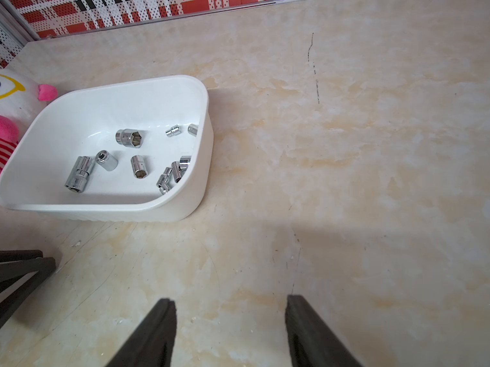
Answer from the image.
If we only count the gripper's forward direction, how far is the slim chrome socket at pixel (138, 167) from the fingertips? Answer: Approximately 204 millimeters.
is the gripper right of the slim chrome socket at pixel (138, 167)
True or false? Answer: true
